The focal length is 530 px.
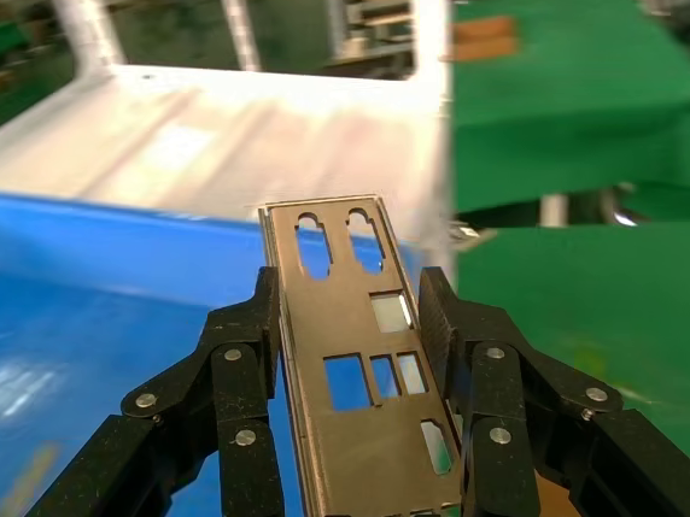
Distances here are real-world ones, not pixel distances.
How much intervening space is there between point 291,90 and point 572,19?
4.121 feet

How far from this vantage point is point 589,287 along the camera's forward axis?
717mm

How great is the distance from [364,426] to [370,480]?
14mm

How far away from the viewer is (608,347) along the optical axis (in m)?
0.633

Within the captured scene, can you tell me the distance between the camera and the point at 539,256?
782mm

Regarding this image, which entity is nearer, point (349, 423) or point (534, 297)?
point (349, 423)

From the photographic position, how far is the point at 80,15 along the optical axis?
22.65 inches

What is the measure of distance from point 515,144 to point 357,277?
44.31 inches

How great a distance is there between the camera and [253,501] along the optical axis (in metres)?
0.079

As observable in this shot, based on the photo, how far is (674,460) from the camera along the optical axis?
0.089 meters

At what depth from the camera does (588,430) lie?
10.2cm

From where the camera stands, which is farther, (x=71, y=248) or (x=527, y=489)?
(x=71, y=248)

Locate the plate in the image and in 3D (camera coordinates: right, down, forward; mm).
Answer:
(345,327), at (0, 21, 160)

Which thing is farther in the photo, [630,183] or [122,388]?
[630,183]

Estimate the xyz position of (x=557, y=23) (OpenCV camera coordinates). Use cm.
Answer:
(58.9, -65.3, 150.4)

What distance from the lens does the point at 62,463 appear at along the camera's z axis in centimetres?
25.5

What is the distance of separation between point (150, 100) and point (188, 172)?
0.188m

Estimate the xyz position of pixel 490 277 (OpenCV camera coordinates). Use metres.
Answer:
(0.206, 0.028, 0.761)
